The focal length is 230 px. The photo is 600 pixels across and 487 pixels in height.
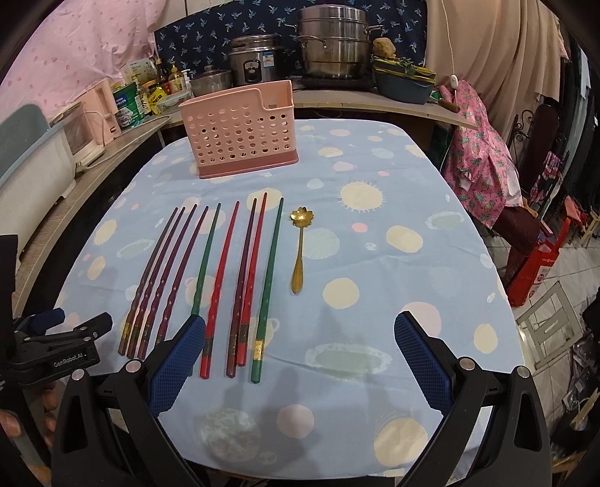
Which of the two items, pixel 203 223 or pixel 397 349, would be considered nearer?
pixel 397 349

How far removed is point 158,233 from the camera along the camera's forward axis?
0.301m

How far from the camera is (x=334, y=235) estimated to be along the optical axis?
0.275 meters

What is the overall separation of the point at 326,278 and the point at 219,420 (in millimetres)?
174

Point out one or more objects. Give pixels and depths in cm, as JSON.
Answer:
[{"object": "rice cooker", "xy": [258, 60], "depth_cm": 68.8}]

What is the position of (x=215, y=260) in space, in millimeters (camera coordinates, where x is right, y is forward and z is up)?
(-101, 262, -10)

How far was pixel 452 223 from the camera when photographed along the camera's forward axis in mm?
276

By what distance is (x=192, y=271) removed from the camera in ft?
0.833

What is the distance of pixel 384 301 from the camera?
21.4 cm

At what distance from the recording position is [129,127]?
0.657 metres

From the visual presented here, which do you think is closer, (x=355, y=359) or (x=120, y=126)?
(x=355, y=359)

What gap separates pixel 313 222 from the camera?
0.291 meters

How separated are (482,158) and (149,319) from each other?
42.04 inches

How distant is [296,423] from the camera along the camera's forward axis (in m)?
0.149

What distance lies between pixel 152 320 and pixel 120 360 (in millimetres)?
66

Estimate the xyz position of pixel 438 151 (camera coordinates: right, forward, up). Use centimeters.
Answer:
(56.6, 77.8, 41.6)

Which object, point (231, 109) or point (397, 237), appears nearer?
point (397, 237)

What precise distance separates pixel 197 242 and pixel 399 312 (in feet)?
0.830
